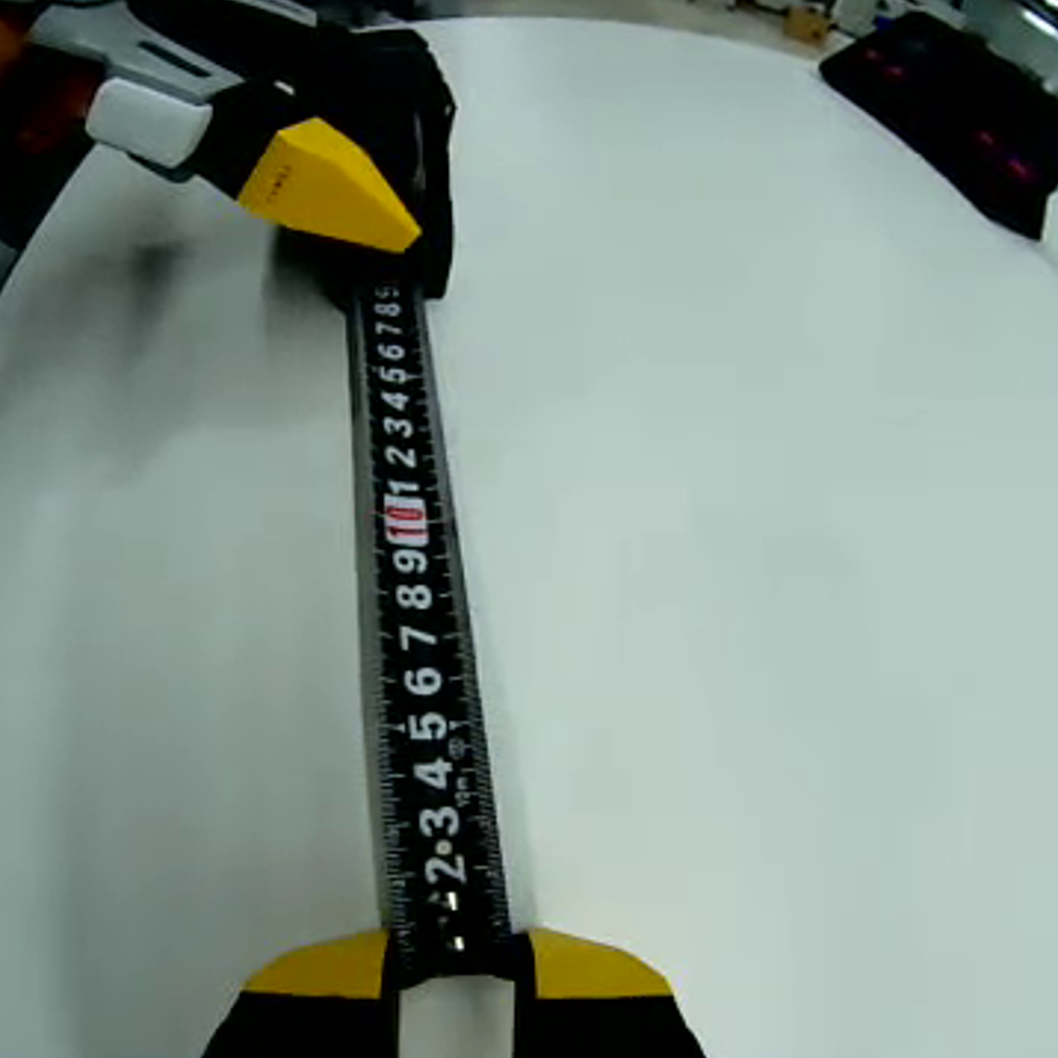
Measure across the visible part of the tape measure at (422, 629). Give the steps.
Physical span ≈ 2.1 cm
Opposite edges: (366, 637), (468, 624)
Span in pixels = √((468 - 366)² + (637 - 624)²) = 103 px
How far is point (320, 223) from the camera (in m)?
0.144
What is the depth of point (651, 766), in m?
0.136
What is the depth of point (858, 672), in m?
0.139
